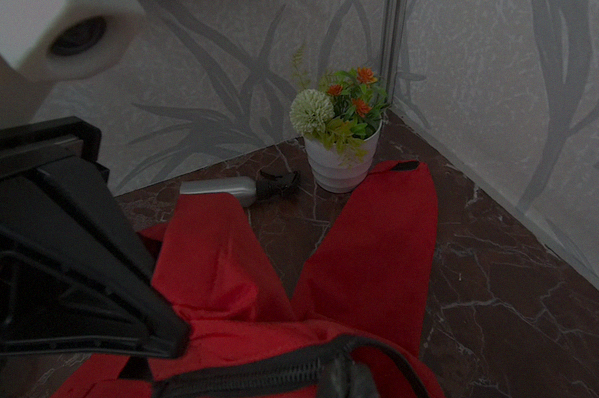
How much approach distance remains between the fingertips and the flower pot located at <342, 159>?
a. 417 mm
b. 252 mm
a.
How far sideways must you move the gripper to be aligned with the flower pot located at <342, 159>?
6 mm to the right.
